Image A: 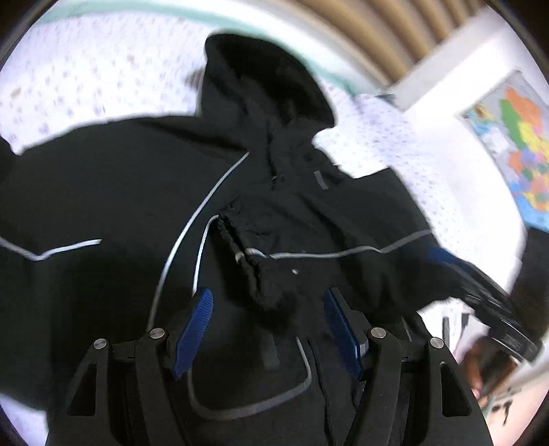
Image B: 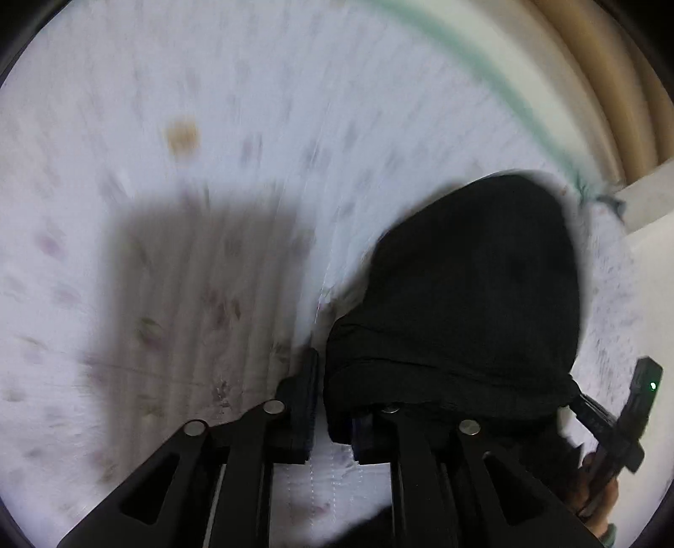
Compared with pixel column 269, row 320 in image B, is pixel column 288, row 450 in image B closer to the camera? yes
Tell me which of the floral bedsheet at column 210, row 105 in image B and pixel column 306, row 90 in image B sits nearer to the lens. the floral bedsheet at column 210, row 105 in image B
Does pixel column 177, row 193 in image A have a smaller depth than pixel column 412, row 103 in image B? no
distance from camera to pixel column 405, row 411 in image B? 7.7 cm
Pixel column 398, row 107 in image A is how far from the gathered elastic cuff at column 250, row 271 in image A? 106.6 cm
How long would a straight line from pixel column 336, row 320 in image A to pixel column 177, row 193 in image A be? 15.9 cm
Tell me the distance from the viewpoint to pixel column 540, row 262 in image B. 12.0 cm
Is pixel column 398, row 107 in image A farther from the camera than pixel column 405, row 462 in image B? yes
